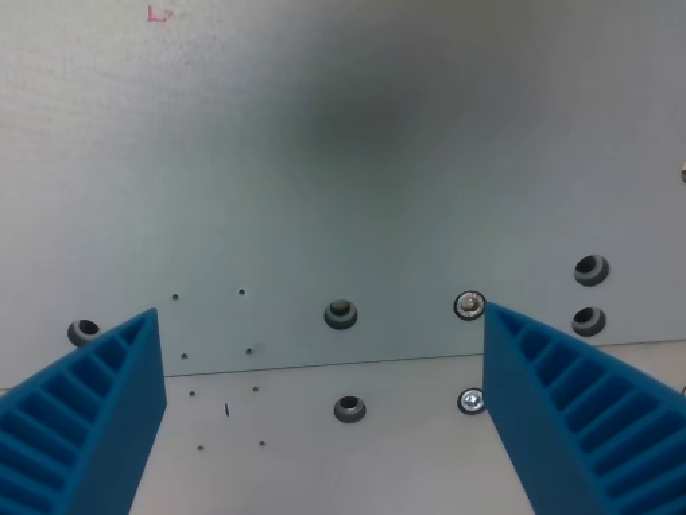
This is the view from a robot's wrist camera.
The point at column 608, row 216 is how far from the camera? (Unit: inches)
17.3 inches.
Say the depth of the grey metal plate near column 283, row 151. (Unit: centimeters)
41.8 centimeters.
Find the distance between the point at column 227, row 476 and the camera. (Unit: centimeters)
49.2 centimeters.
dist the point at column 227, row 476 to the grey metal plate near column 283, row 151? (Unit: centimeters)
20.6 centimeters.
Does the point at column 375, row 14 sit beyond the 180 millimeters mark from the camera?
Yep.
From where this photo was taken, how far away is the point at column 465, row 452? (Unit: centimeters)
49.3 centimeters.
